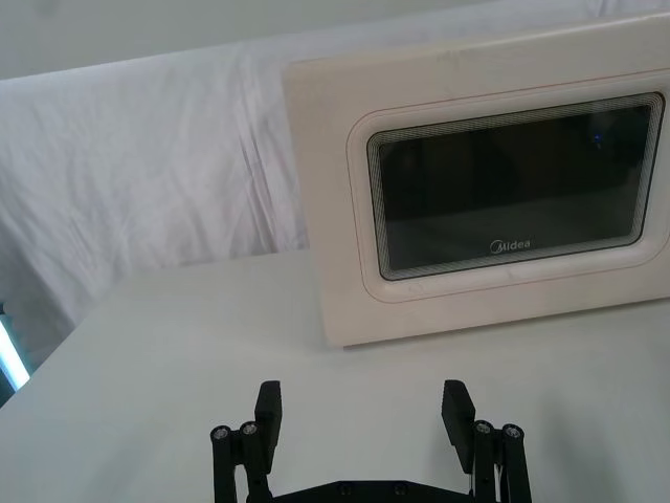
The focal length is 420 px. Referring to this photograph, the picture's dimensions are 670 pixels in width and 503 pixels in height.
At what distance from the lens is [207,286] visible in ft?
1.887

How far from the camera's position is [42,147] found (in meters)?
0.628

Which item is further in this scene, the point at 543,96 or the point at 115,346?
the point at 115,346

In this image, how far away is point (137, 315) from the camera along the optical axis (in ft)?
1.733

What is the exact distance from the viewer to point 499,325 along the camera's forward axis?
0.395 m

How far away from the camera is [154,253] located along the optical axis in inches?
27.51

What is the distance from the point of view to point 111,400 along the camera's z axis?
0.390m

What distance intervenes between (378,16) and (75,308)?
0.703 metres

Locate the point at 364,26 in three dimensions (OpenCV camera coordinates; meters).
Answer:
(0.038, -0.326, 0.595)

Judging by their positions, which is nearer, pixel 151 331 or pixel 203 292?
pixel 151 331

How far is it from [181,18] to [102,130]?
206 mm

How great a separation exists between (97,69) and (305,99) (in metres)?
0.484

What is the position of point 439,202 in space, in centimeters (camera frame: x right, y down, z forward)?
(8.1, -4.0, 33.2)

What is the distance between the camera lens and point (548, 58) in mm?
287

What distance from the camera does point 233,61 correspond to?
1.963 ft

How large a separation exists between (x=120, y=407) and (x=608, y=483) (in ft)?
1.271

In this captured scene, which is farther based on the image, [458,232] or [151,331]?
[151,331]

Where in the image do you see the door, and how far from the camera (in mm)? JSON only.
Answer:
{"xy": [503, 189], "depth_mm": 332}
